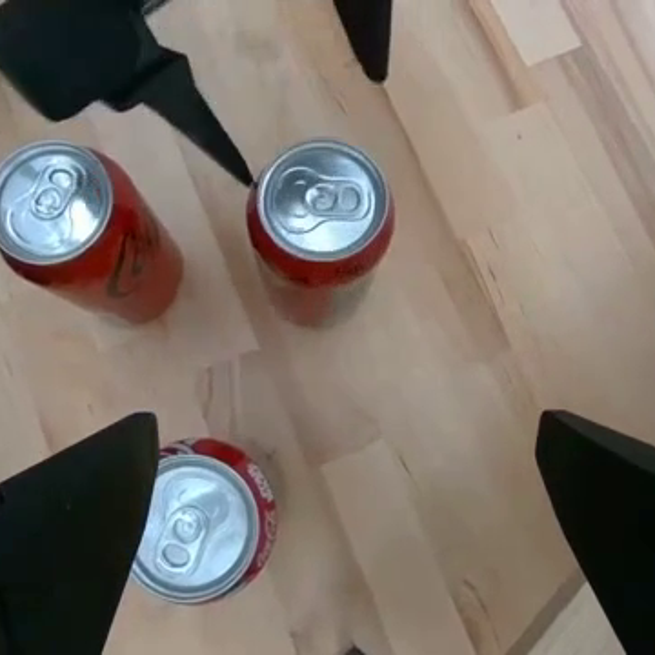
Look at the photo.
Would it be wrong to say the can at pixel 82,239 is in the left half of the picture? no
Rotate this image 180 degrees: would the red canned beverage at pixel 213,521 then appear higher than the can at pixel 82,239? yes
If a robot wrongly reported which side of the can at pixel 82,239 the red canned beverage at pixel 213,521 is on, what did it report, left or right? left
